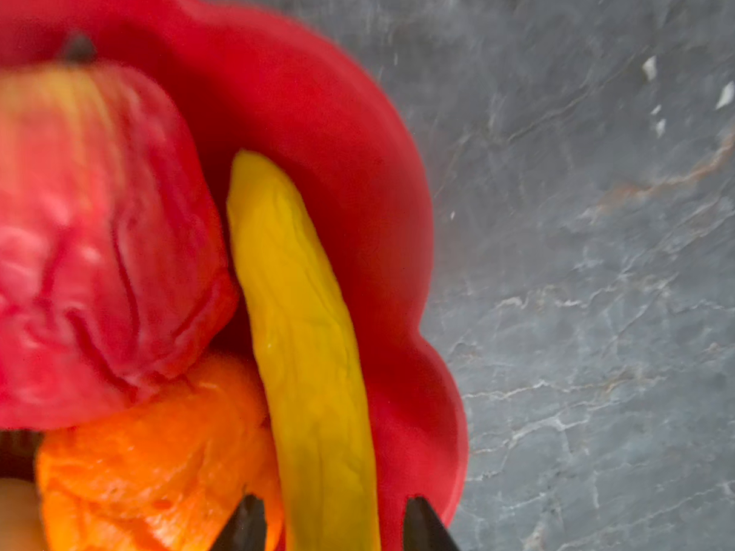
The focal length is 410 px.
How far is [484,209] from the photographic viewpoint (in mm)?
171

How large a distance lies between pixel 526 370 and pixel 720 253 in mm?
120

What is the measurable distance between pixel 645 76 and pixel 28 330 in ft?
0.75

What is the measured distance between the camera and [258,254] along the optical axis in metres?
0.10

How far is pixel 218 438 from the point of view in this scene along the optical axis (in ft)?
0.32

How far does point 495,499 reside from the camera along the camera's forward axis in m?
0.20

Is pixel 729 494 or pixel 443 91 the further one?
pixel 729 494

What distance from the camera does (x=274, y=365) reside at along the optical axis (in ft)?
0.32

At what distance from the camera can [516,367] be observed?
0.19 m

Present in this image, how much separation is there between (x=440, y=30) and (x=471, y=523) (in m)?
0.20

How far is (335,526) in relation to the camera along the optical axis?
0.09 metres

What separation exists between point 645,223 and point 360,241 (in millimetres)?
159

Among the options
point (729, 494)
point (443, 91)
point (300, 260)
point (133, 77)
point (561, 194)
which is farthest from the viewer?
point (729, 494)

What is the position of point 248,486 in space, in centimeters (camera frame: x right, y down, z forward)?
(-3.1, 5.1, 10.1)

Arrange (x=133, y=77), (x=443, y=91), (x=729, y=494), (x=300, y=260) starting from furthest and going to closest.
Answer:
1. (x=729, y=494)
2. (x=443, y=91)
3. (x=300, y=260)
4. (x=133, y=77)

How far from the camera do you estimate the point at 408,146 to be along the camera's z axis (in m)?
0.10

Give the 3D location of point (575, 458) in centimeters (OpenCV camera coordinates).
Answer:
(10.5, 8.8, 21.6)

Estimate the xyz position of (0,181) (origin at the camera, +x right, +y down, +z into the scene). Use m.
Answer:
(-0.058, -0.014, 0.060)

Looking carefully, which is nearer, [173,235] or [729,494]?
[173,235]

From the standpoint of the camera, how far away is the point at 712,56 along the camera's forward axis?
0.19 m

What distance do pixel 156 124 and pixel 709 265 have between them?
257mm

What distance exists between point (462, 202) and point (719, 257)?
0.495 feet

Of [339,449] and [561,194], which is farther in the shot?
[561,194]
